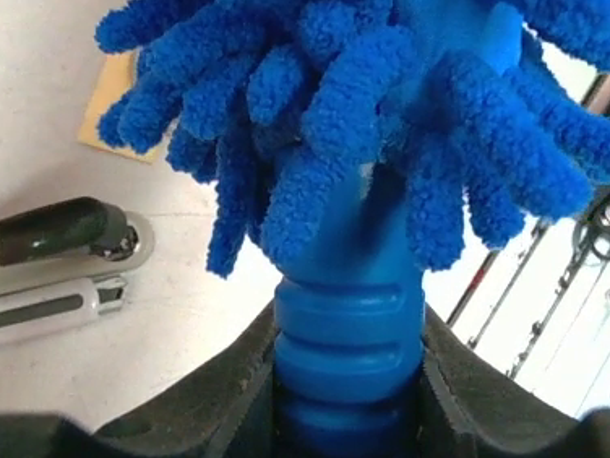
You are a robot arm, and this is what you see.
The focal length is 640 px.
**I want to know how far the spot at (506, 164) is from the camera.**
around 7.6 centimetres

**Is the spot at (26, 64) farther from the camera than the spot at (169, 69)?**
yes

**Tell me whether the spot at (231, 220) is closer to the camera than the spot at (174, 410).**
no

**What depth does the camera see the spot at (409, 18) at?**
around 8.3 centimetres

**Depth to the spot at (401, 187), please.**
around 9.3 centimetres

